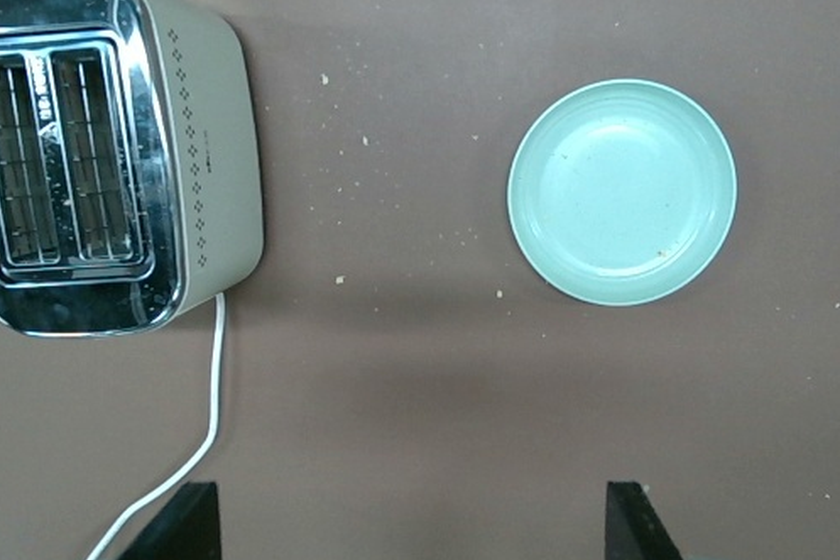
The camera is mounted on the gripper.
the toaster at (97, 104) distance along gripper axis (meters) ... 0.29
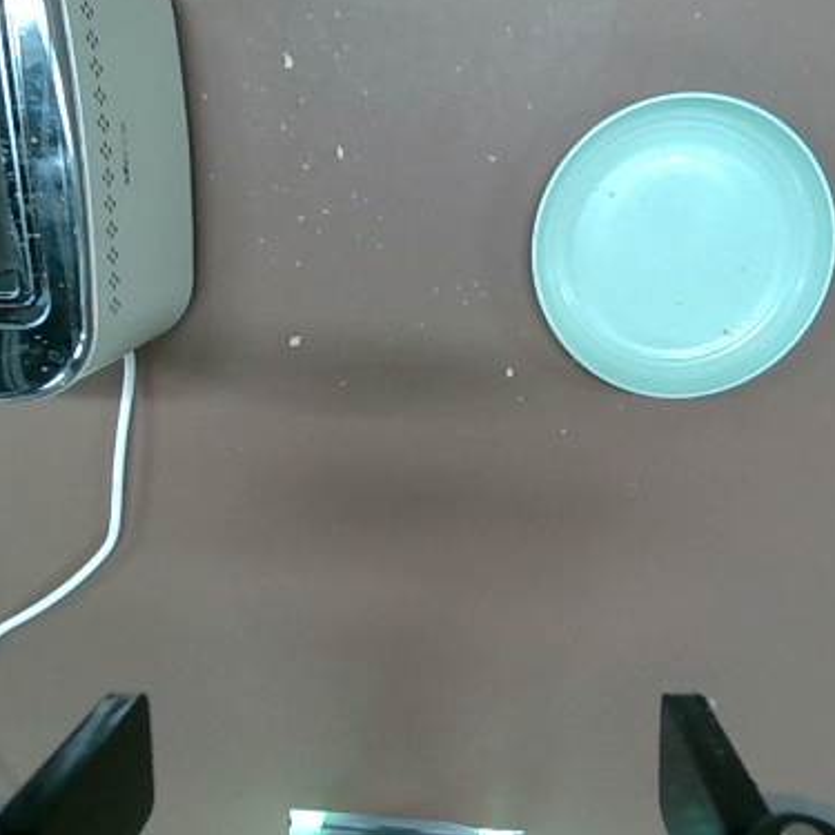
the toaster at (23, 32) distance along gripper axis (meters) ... 0.24
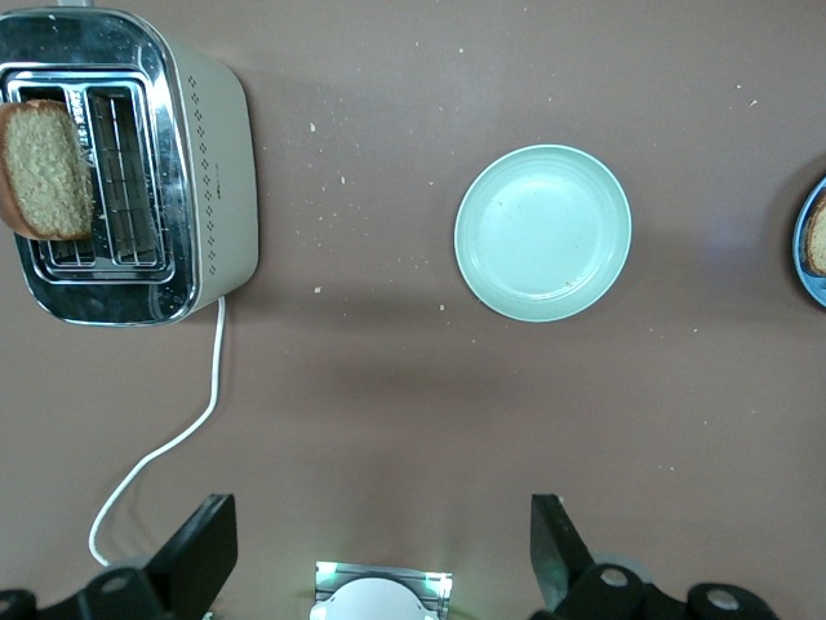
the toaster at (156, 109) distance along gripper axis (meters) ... 0.24
